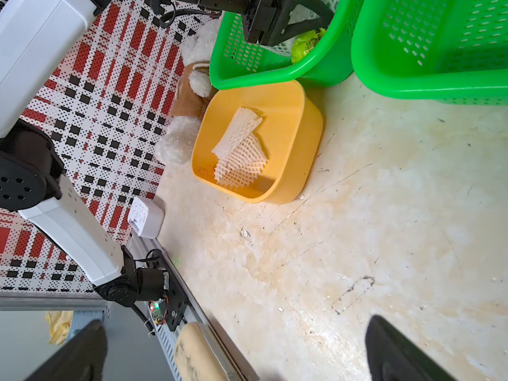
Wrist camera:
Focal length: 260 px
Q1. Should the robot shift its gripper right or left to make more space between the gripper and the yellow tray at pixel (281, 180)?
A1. left

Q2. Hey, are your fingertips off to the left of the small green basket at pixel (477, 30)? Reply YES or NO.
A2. YES

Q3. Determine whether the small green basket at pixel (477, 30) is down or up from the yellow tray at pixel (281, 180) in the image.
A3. up

